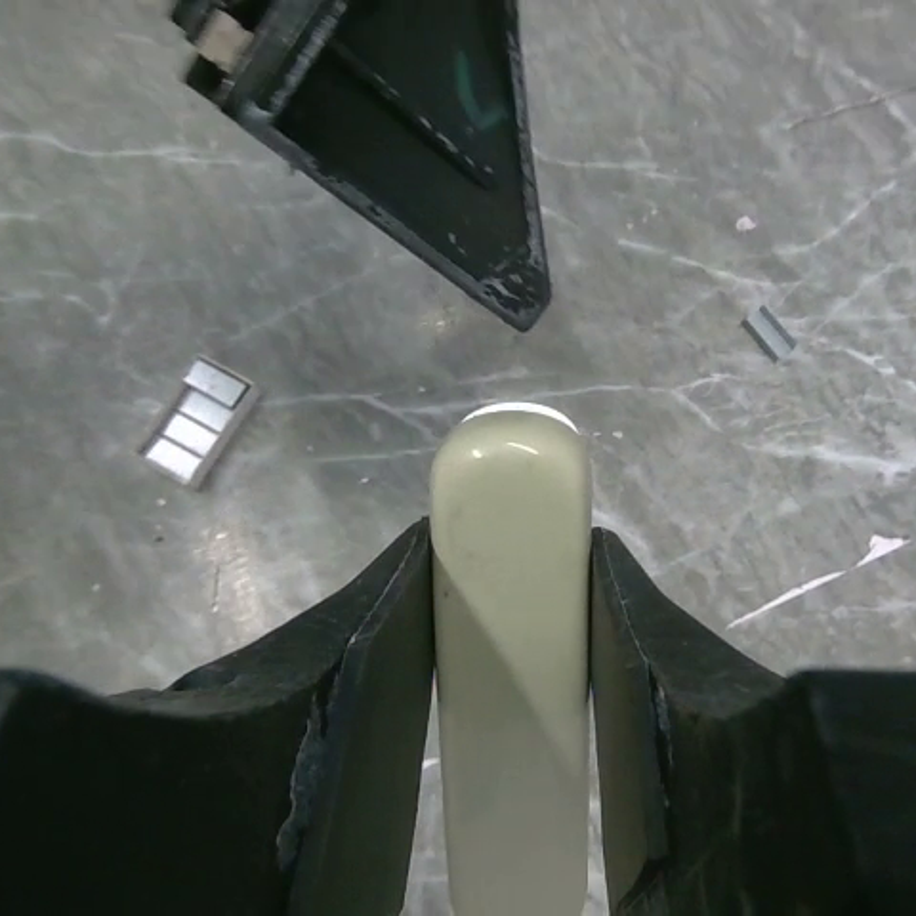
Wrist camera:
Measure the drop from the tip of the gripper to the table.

0.192 metres

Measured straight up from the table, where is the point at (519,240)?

0.172 metres

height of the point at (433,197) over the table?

0.184 metres

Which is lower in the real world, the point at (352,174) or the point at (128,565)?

The point at (128,565)

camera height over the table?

0.342 metres

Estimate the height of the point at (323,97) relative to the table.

0.203 metres

